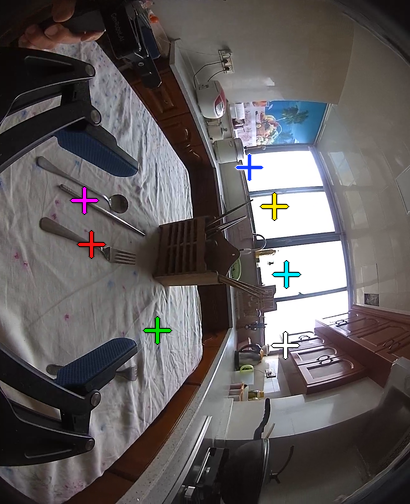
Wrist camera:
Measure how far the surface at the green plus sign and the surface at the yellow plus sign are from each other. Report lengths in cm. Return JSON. {"estimate_cm": 231.8}
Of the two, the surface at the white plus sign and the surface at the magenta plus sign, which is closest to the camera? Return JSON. {"estimate": "surface at the magenta plus sign"}
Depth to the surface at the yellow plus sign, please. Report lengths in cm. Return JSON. {"estimate_cm": 227.0}
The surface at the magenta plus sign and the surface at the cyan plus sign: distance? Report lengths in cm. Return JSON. {"estimate_cm": 228.3}
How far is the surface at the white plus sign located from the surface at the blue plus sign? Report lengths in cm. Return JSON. {"estimate_cm": 223.5}
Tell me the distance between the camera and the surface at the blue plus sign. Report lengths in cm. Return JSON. {"estimate_cm": 240.2}
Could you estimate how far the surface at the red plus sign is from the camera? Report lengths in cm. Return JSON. {"estimate_cm": 24.3}
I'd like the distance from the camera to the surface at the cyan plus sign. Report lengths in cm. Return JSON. {"estimate_cm": 211.6}
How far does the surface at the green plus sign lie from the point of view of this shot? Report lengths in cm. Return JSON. {"estimate_cm": 39.4}
